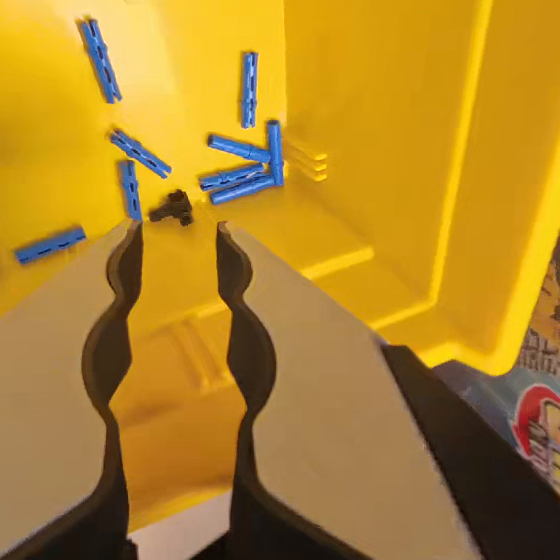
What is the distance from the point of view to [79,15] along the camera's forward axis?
154mm

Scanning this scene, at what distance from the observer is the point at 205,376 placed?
0.154m

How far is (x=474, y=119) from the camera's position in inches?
5.55

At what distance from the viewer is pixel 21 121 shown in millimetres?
162

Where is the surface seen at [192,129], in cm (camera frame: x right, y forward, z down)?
(-3.1, 19.1, -4.9)

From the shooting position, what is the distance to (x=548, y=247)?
0.142 meters

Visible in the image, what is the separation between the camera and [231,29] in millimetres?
179

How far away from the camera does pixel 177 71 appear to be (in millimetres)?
178

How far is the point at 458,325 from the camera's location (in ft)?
0.557

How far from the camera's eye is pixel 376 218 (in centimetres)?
18.2
